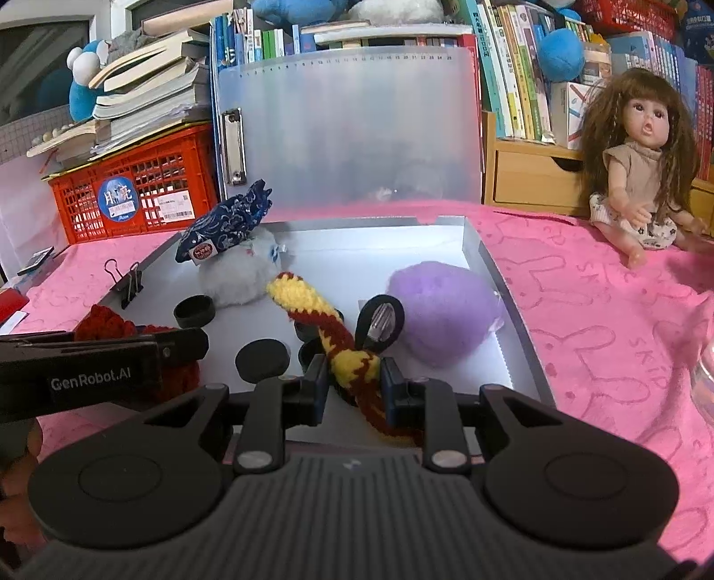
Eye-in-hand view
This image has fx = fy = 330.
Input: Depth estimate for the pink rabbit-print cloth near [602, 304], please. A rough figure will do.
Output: Maybe 22 centimeters.
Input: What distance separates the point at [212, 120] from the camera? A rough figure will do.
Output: Close to 39 centimeters.
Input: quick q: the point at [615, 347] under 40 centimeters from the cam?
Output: Yep
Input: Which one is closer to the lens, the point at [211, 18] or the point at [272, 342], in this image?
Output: The point at [272, 342], I think.
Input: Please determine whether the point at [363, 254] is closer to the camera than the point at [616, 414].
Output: Nope
